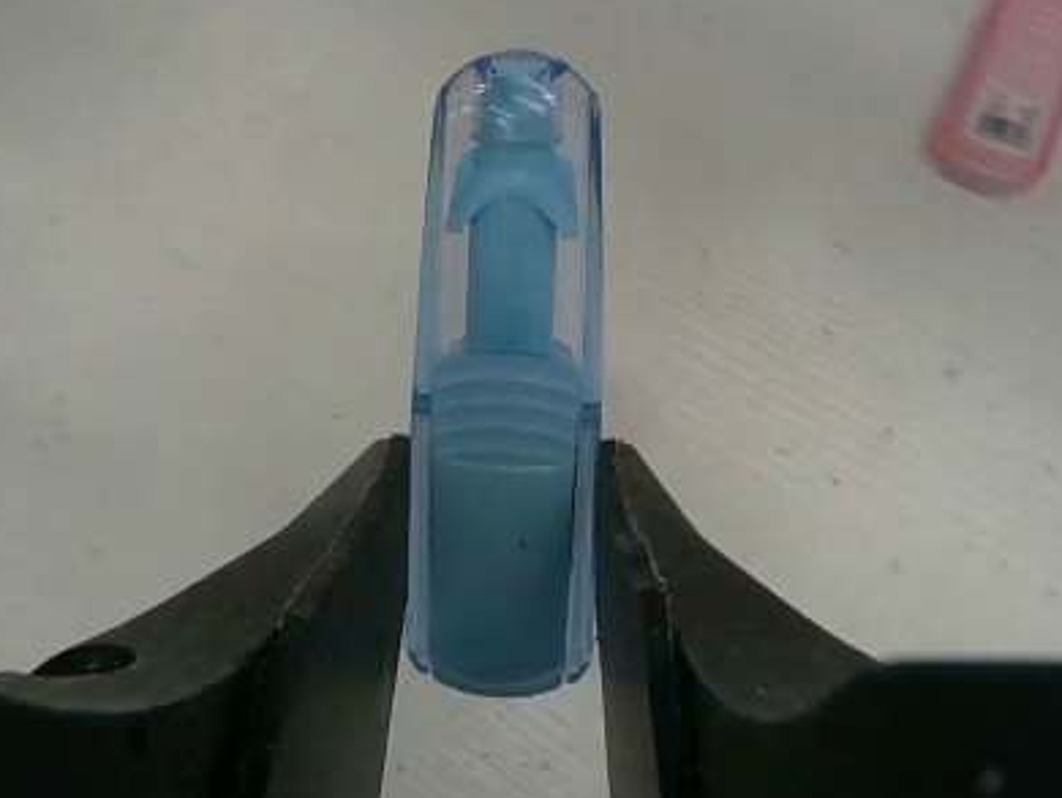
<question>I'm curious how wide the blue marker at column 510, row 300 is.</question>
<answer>2.3 centimeters.</answer>
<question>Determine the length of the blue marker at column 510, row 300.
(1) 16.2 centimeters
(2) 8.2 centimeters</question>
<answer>(2)</answer>
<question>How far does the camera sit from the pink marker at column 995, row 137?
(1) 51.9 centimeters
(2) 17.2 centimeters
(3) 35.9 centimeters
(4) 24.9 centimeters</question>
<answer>(4)</answer>
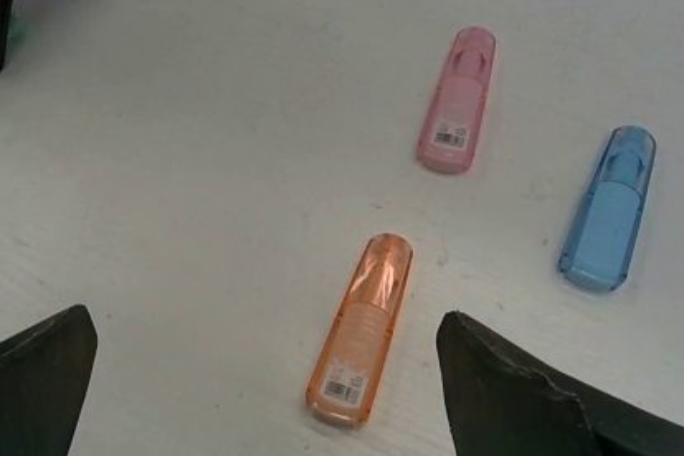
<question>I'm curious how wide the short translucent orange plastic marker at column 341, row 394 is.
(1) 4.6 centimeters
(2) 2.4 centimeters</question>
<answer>(2)</answer>
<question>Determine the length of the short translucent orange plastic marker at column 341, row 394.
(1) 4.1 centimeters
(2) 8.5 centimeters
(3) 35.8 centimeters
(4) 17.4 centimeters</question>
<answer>(2)</answer>
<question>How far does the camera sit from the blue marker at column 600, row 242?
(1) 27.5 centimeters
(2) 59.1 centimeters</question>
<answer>(1)</answer>
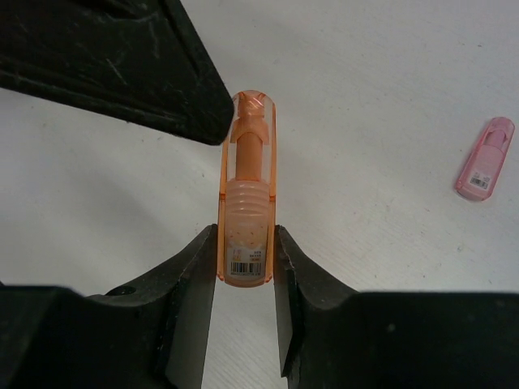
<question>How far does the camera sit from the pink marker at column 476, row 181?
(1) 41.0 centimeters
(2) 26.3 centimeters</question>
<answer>(2)</answer>
